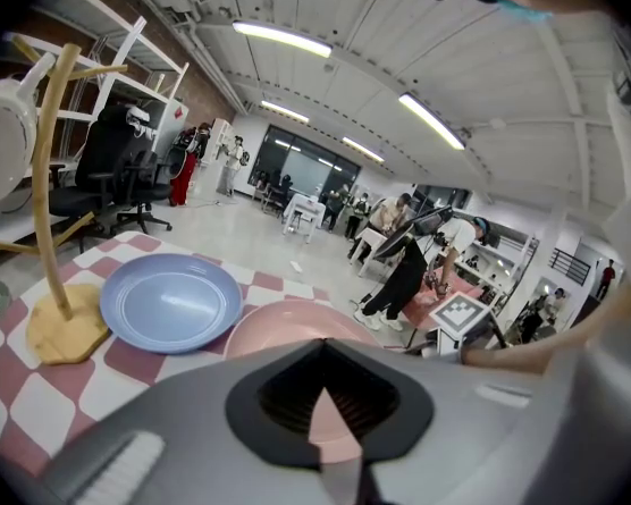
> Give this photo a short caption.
Gripper over a checkered table in a workshop
> Let me know the depth of pixel (325,182). In feet, please. Roughly is fine.
~15 ft
> Under 0.4 ft from the camera, the blue plate at (167,301)? (Y/N)
N
> How far off is pixel (215,191) from whoever took this picture (feet)? Roughly is fine.
~13 ft
> What distance is the pink plate at (287,323) from the camera at (feet)? Roughly is fine.
~1 ft
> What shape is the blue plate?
The blue plate is round.
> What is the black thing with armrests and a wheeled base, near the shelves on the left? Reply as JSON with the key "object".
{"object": "office chair"}
